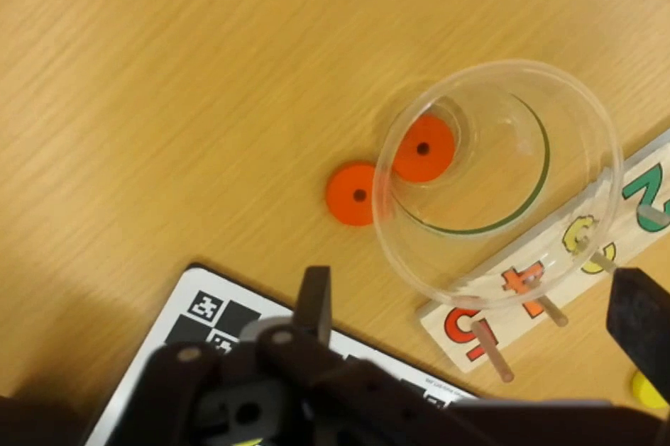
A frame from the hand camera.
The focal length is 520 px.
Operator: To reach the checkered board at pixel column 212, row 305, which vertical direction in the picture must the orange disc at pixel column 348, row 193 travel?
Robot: down
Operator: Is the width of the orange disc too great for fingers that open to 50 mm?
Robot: No
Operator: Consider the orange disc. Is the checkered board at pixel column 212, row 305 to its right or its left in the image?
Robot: left
